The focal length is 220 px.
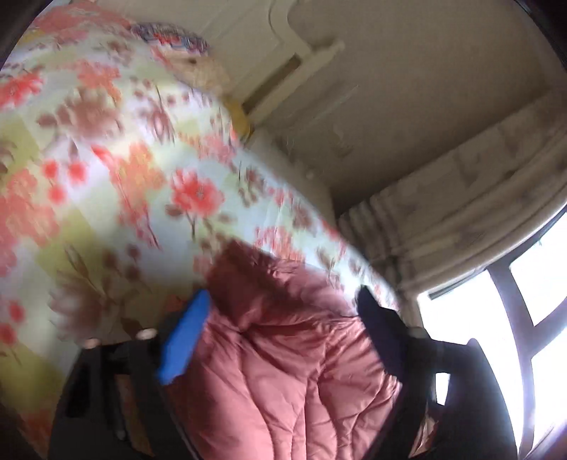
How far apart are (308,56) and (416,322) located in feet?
3.96

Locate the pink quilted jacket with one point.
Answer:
(284,372)

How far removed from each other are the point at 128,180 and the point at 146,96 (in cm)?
11.5

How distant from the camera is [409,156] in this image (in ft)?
3.56

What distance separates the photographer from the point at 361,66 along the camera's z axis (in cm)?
76.0

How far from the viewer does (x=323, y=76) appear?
2.692ft

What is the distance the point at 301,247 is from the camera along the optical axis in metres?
0.37

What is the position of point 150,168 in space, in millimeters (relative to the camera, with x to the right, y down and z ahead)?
(-141, -69, 193)

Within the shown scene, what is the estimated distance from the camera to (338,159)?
1.16m

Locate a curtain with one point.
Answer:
(443,212)

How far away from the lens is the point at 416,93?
808 millimetres

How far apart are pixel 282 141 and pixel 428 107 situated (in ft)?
2.81

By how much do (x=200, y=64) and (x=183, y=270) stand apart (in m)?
0.81

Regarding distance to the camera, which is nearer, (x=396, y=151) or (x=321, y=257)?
(x=321, y=257)

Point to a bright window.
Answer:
[532, 318]

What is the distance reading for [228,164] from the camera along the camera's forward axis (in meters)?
0.33

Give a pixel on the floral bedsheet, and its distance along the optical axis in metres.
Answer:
(106, 159), 0.137 metres

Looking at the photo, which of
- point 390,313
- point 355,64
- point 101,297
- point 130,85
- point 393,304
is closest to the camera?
point 390,313

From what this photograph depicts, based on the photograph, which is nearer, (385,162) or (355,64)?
(355,64)

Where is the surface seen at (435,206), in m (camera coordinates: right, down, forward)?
(0.719, -0.129, 0.831)

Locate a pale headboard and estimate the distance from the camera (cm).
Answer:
(301,64), 75.9 cm

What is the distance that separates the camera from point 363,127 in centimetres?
100.4
